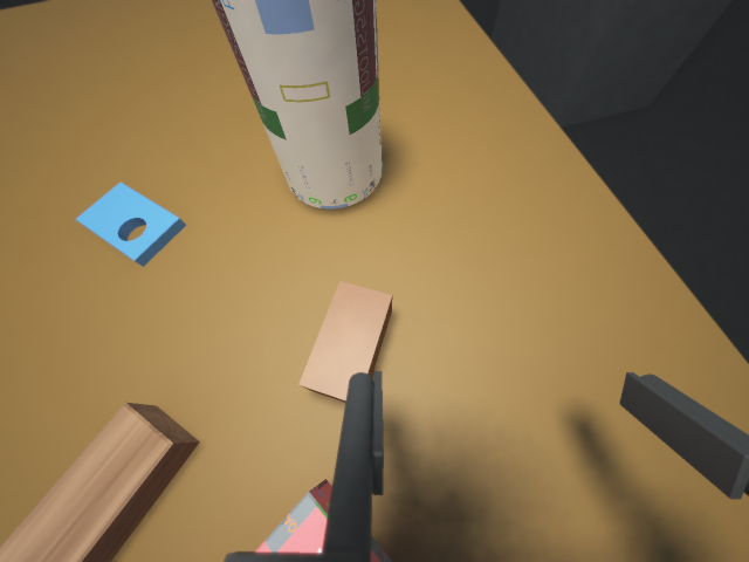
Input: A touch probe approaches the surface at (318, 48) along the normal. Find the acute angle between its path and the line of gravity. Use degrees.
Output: 90
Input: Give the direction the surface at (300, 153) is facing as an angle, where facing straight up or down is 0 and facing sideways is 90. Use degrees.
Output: 90
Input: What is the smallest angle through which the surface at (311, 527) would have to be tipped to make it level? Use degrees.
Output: 0
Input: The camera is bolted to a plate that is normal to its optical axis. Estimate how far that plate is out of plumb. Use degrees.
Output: 64
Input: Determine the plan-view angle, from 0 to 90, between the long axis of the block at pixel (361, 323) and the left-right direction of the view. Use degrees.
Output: 72
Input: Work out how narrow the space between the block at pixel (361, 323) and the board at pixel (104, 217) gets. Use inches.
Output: 5
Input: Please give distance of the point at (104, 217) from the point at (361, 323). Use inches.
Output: 7
